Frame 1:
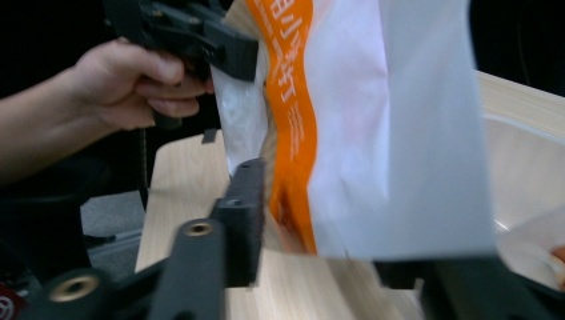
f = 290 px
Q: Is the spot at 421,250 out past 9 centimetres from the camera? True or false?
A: false
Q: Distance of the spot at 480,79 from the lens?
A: 51.1 centimetres
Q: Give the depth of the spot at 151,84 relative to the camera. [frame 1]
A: 23.4 centimetres
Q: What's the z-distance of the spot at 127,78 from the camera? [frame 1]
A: 22.6 centimetres
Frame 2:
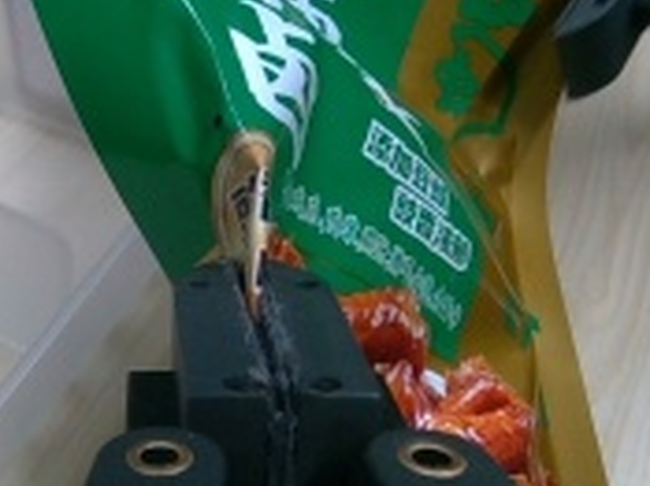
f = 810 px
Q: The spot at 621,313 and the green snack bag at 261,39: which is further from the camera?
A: the spot at 621,313
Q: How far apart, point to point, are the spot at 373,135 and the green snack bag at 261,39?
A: 3.5 centimetres
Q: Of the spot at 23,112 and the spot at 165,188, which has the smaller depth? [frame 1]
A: the spot at 23,112
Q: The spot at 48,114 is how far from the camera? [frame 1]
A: 26.5 centimetres
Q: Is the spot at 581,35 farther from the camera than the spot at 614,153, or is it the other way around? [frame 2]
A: the spot at 614,153
